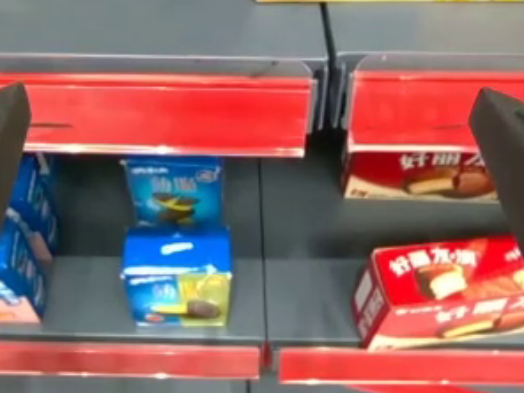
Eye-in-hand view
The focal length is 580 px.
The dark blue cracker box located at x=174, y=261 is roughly 95 millimeters across.
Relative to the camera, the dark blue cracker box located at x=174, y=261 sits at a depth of 510 millimeters.
